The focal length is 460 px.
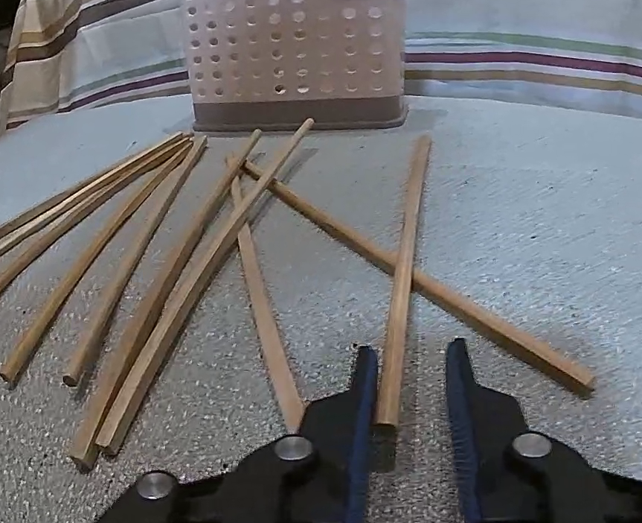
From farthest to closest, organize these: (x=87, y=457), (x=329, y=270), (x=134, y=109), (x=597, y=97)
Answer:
(x=134, y=109) > (x=597, y=97) > (x=329, y=270) > (x=87, y=457)

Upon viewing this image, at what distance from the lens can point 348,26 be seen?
0.29m

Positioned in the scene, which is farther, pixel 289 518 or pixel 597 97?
pixel 597 97

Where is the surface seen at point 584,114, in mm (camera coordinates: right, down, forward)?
(225, -130, 333)

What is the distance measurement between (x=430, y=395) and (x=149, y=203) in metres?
0.20

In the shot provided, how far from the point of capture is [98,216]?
0.827 ft

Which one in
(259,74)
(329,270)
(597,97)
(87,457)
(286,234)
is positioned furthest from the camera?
(597,97)

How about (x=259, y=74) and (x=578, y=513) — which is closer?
(x=578, y=513)

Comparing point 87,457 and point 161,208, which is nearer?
point 87,457

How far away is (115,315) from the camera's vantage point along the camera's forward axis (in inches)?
6.83

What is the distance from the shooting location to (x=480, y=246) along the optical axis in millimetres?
184

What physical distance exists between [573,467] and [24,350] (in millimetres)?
188

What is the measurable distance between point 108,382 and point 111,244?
10.4cm

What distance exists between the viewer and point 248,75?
1.094 ft

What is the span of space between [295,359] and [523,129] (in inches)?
10.16

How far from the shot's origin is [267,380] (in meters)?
0.14

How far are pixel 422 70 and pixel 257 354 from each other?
16.65 inches

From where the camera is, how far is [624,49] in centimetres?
36.8

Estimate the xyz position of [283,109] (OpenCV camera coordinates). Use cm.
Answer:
(-3.2, -11.6, 34.1)

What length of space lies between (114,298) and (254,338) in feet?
0.23

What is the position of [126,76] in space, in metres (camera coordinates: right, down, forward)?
(-0.316, -0.278, 0.625)

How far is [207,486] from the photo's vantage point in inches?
3.03

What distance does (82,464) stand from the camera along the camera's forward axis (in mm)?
115
